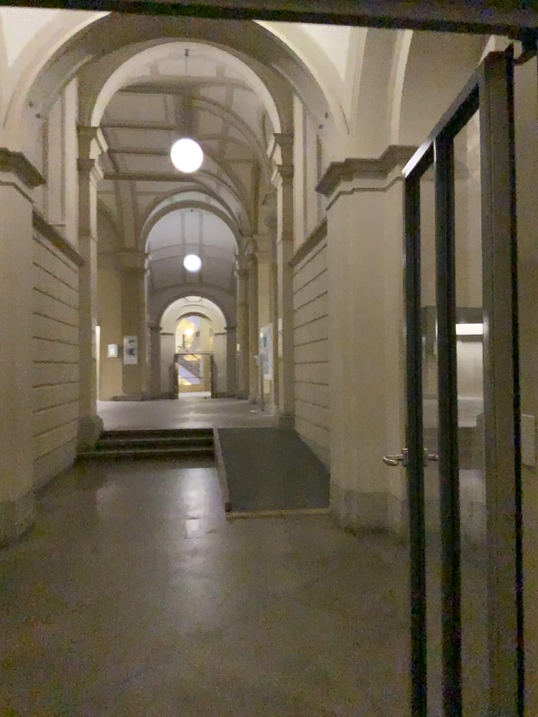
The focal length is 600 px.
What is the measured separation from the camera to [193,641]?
117 inches

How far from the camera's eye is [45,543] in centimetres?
463

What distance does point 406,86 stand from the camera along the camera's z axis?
4711 mm

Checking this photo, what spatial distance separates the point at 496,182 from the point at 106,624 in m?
2.91

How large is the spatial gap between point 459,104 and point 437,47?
3571mm

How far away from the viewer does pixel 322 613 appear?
3289mm

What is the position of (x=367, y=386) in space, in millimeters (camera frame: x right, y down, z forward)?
(810, 293, 4887)

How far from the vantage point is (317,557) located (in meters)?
4.24

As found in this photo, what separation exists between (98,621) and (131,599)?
0.32 meters

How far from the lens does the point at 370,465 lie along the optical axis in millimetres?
4871

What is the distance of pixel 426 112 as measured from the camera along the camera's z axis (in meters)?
4.64

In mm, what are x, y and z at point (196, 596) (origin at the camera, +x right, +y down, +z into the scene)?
(-425, 1457, 3545)

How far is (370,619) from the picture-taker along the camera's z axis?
3.20 meters

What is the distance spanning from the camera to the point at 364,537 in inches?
186

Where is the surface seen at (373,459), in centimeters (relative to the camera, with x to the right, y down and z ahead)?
(85, 88, 484)

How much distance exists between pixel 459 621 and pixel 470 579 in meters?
0.17
